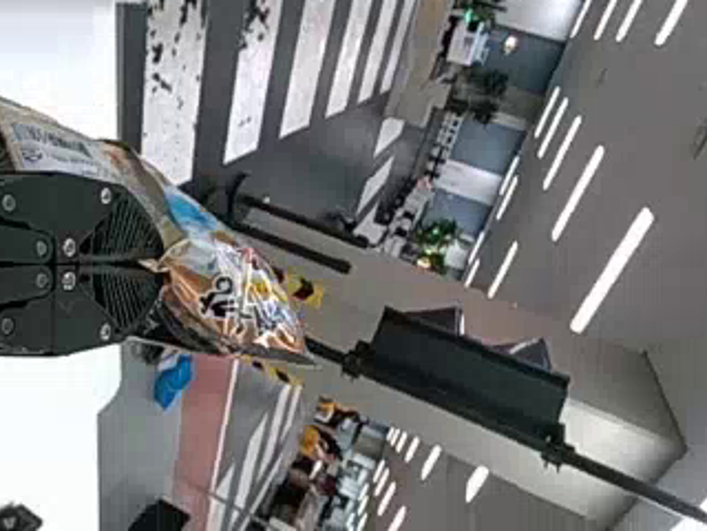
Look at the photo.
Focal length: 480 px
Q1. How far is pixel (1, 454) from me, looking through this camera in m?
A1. around 0.71m

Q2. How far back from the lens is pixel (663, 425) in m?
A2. around 2.50m

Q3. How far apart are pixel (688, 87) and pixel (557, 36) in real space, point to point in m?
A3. around 10.34m

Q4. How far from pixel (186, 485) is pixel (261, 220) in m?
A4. around 2.78m

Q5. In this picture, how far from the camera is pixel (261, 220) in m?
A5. around 3.46m

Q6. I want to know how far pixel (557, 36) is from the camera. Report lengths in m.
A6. around 13.05m

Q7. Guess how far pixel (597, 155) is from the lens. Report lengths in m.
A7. around 5.98m

